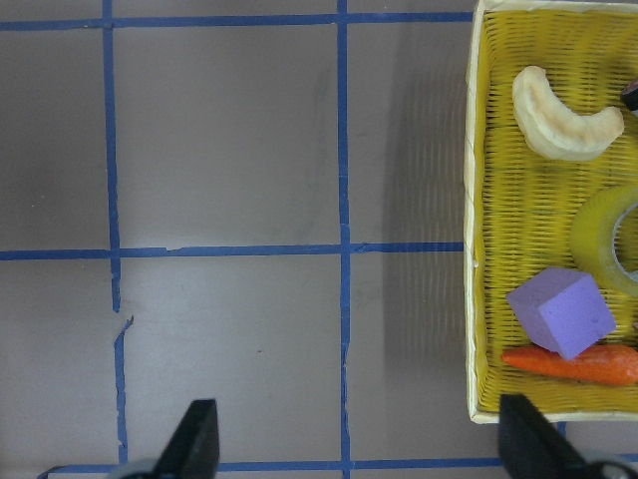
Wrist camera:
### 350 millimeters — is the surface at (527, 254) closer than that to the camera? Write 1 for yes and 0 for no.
0

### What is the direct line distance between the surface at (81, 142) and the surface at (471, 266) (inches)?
16.3 inches.

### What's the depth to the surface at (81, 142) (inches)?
19.2 inches.

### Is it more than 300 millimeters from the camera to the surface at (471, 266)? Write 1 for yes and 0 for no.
1

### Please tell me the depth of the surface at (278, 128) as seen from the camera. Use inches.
19.2 inches.

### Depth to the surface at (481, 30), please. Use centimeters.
42.8 centimeters.

